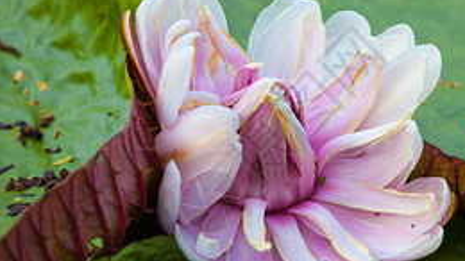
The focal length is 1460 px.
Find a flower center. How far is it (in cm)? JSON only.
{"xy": [272, 149], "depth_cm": 104.3}
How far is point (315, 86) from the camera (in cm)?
111.1
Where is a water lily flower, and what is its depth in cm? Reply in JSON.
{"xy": [287, 142], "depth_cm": 104.1}
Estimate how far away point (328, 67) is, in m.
1.11
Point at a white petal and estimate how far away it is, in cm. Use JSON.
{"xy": [378, 158], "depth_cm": 107.9}
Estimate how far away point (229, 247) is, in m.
1.04
